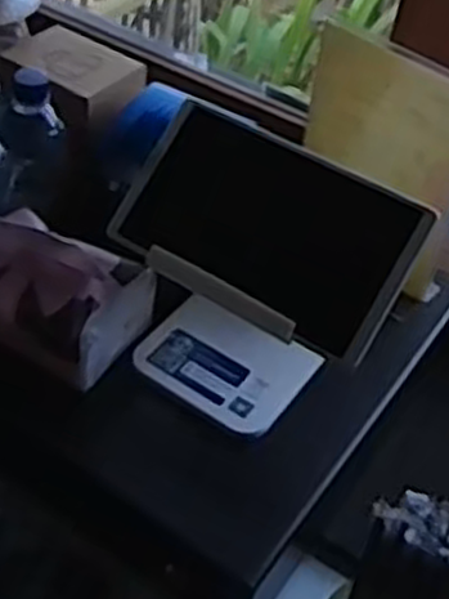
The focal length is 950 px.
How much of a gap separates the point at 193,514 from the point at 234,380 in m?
0.105

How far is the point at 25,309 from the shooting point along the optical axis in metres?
0.694

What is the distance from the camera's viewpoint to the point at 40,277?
69.6 cm

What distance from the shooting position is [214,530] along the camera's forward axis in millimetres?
727

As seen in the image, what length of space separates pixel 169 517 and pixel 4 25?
498 mm

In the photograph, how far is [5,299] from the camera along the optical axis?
0.700 metres

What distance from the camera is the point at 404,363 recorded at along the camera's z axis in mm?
786

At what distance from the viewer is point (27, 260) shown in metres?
0.705

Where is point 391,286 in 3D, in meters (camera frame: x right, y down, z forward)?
(0.111, -0.009, 0.645)

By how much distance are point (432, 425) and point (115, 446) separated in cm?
29.1

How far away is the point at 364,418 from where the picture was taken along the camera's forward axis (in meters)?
0.742

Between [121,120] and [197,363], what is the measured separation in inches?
9.14

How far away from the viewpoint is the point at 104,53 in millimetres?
875

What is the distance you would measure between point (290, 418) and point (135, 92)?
32.0cm

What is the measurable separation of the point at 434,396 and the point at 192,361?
0.811 ft

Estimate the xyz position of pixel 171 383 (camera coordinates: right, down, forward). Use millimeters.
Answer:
(-41, 63, 728)

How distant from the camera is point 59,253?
2.398 ft

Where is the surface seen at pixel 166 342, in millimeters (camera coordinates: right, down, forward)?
(-46, 33, 751)
